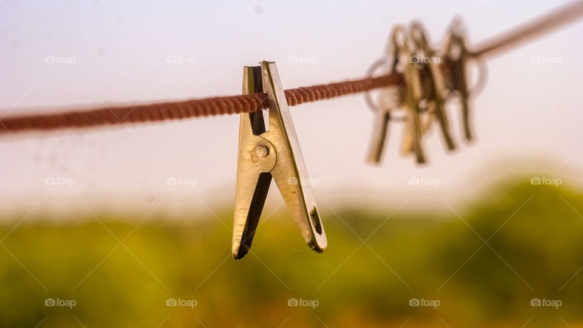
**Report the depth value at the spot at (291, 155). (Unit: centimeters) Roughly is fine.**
28 cm

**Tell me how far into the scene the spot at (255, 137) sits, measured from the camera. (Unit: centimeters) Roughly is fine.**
29 cm

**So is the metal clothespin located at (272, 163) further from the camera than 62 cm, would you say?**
no

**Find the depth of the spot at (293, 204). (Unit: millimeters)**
287 mm

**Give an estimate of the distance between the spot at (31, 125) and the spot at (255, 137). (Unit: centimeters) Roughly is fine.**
8 cm

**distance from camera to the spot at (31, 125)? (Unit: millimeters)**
239 mm

